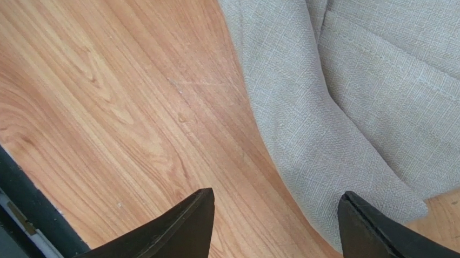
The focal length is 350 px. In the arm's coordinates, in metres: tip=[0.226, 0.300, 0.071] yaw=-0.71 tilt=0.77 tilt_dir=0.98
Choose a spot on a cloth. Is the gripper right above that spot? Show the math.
Cloth: pixel (432, 72)
Spot straight below the gripper: (280, 188)
Offset right in the picture ≈ 0.077 m
Offset up in the picture ≈ 0.057 m
Picture right, in the arm's axes = (cos(yaw), sin(yaw)) = (cos(-0.71), sin(-0.71)) = (0.758, -0.652)
Picture up, in the arm's axes = (-sin(yaw), cos(yaw)) = (0.652, 0.758)
Move = offset right × picture right + offset up × picture up = 0.077 × (0.758, -0.652) + 0.057 × (0.652, 0.758) = (0.096, -0.007) m
Goal = tip + move = (0.226, 0.300) + (0.096, -0.007) = (0.322, 0.293) m
Length of the move = √(0.096² + (-0.007)²) = 0.096 m
Lined up (within 0.02 m)? 0.096 ≥ 0.02, so no
